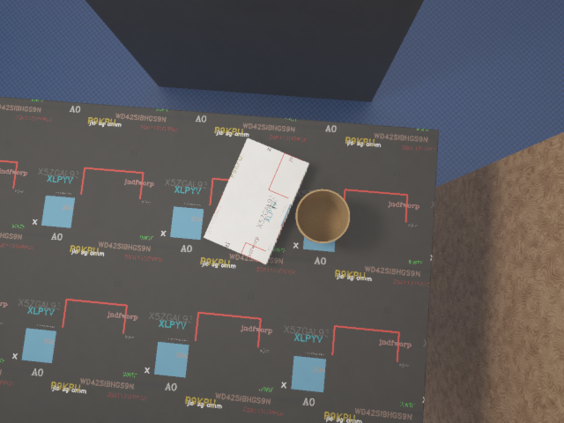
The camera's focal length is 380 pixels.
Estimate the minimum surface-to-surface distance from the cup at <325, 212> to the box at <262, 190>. Roughly 1.3 cm.
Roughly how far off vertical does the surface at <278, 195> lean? Roughly 90 deg.
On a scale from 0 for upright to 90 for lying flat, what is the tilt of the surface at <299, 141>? Roughly 90 deg.
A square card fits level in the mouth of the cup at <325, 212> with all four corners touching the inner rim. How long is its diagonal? Roughly 7.8 cm.
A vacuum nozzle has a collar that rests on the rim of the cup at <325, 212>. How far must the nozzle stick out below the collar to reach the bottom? Roughly 7.5 cm.
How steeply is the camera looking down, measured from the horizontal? Roughly 84 deg.
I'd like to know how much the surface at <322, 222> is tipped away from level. Roughly 0 deg.
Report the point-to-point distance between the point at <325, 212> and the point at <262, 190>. Roughly 11.5 cm.
